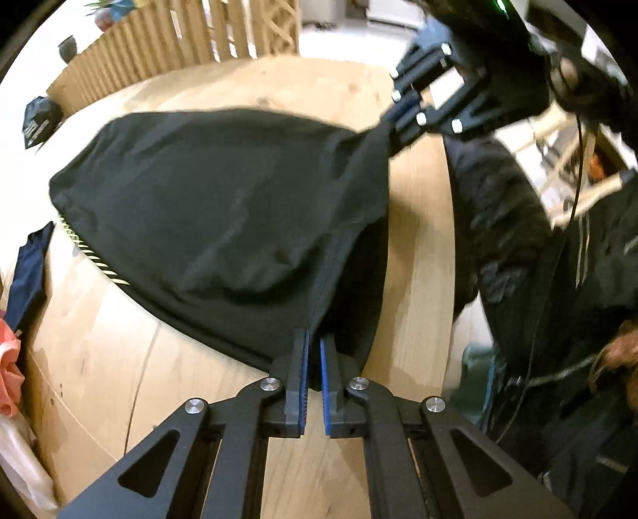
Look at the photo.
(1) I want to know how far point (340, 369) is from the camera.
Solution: The distance from the camera to point (340, 369) is 90 mm.
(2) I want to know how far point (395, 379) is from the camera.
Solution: The distance from the camera to point (395, 379) is 152 mm.
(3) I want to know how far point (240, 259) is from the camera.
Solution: The distance from the camera to point (240, 259) is 167 mm.
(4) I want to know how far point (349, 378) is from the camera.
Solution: The distance from the camera to point (349, 378) is 84 mm.
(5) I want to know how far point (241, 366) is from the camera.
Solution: The distance from the camera to point (241, 366) is 154 mm.
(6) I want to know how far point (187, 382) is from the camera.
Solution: The distance from the camera to point (187, 382) is 153 mm.
